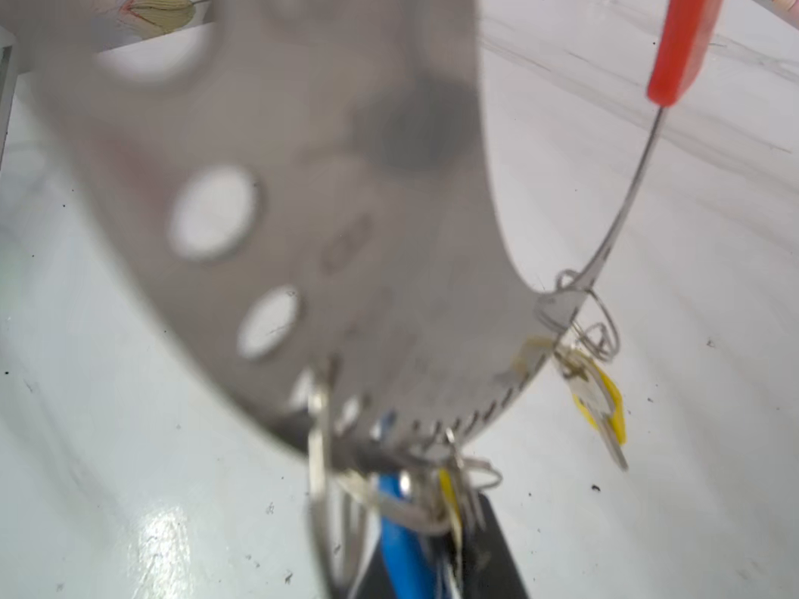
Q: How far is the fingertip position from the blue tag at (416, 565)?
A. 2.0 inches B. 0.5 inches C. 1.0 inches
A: C
